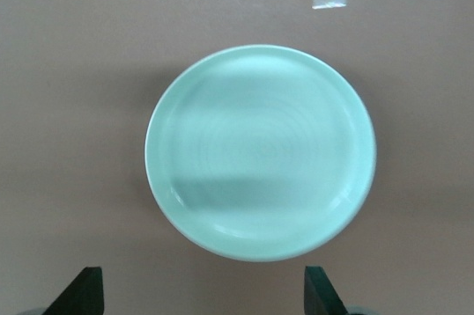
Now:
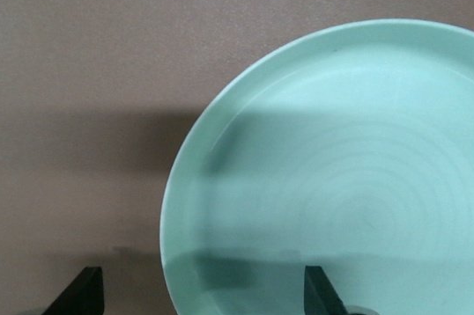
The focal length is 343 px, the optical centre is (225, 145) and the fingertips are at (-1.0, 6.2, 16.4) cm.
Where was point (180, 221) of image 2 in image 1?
[157, 150]
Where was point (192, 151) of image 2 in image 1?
[170, 97]
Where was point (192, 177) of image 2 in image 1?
[168, 114]
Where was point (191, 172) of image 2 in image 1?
[168, 111]
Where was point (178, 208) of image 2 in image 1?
[156, 138]
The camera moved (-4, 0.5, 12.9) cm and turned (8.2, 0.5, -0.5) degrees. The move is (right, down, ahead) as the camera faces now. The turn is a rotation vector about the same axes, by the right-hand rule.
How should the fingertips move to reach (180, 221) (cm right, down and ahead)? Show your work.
Same point in image 1: (157, 150)
Lens distortion: small
Corrected for the turn = (157, 150) rotated by (-8.2, -0.5, 0.5) degrees = (153, 199)
Shift in x = 153 - 180 = -27 px
Pixels from centre = 153 - 225 = -72 px
Depth = (focal length · move right - pixels from centre · move ahead) / shift = (343 · (-4) - (-72) · 12.9) / (-27) = (-1372 - (-928.8)) / (-27) = -443.2 / (-27) = 16.4 cm
Right of the camera = (x - centre x) · depth / focal length = (180 - 225) · 16.4 / 343 = -2.2 cm
Down from the camera = (y - centre y) · depth / focal length = (221 - 145) · 16.4 / 343 = 3.6 cm
Offset = (right, down, depth) - fingertips = (-2.2, 3.6, 16.4) - (-1.0, 6.2, 16.4) = (-1.2, -2.6, 0.0) cm
Between the fingers? no
